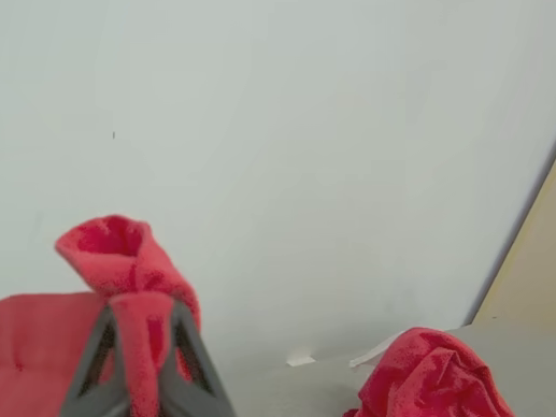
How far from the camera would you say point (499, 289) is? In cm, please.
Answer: Depth: 158.4 cm.
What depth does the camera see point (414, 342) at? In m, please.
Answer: The camera is 0.599 m from point (414, 342).
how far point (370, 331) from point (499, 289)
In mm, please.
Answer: 460 mm
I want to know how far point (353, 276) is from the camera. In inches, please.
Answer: 46.4 in from the camera.
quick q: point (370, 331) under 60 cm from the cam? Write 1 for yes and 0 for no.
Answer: 0
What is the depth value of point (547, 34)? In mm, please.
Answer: It's 1395 mm away.
